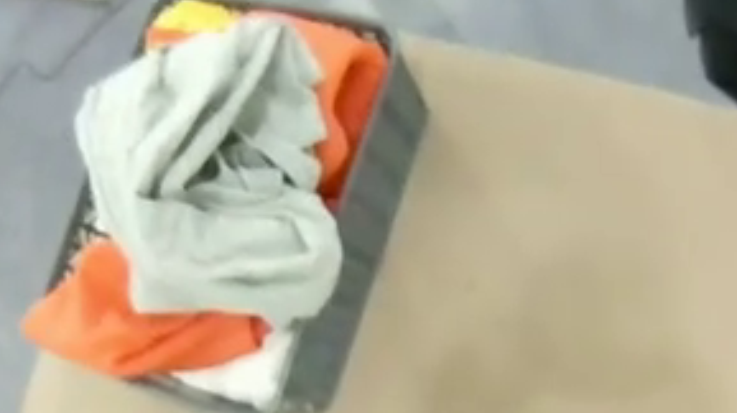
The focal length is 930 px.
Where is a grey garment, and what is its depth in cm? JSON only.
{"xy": [197, 136], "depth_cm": 52.8}
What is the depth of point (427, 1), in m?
1.734
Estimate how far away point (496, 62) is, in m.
0.745
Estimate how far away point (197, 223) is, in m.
0.533
